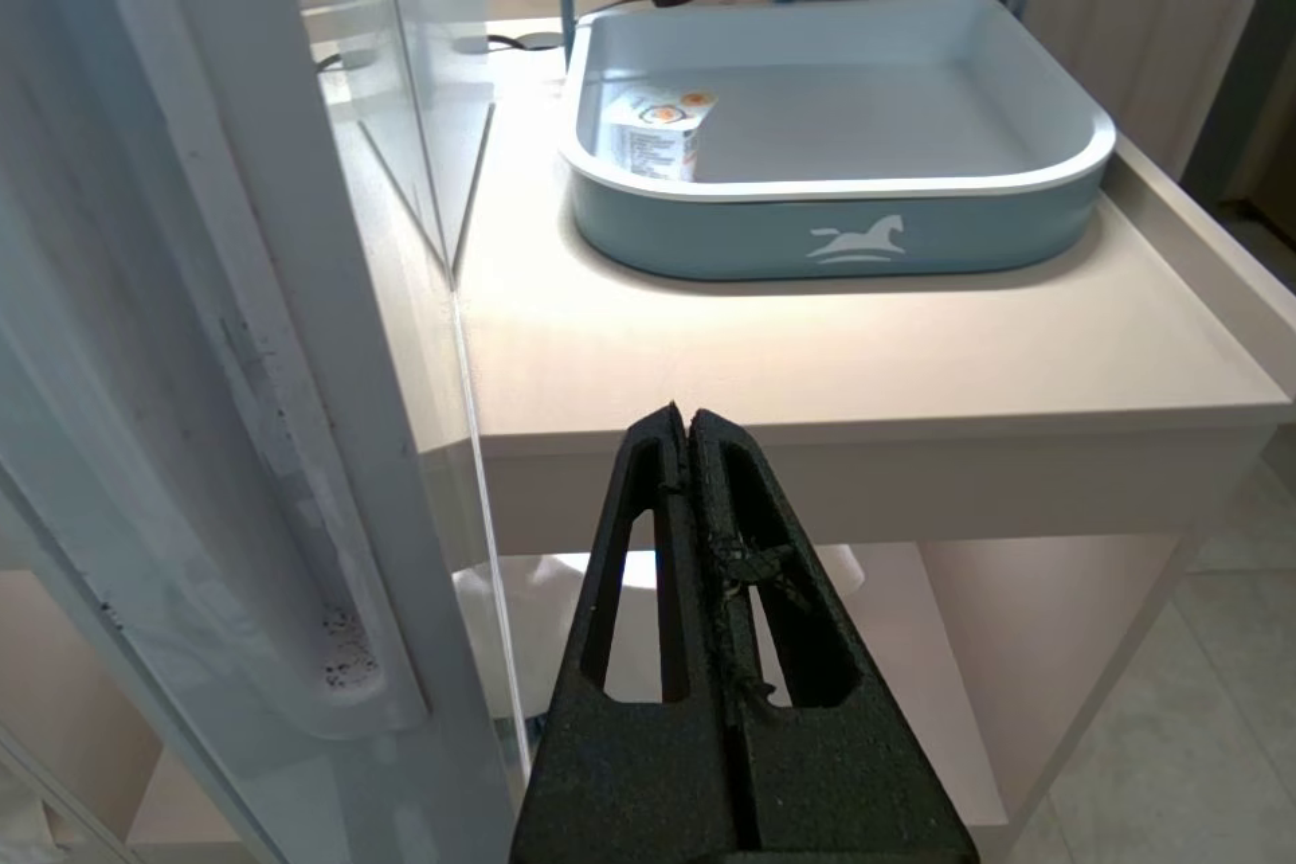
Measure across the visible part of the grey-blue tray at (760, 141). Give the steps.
Physical size ≈ 33.6 cm
Edges: (560, 150), (1115, 127)
Size in the image = sqrt((1115 - 560)^2 + (150 - 127)^2) = 555 px
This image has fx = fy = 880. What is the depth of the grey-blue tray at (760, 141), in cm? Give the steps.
Distance from the camera = focal length * physical size / size in the image = 880 * 33.6 / 555 = 53.3 cm
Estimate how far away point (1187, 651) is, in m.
1.333
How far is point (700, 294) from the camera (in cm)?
51.8
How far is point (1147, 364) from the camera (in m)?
0.454
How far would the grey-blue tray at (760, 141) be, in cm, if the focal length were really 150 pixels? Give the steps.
Distance from the camera = focal length * physical size / size in the image = 150 * 33.6 / 555 = 9.1 cm
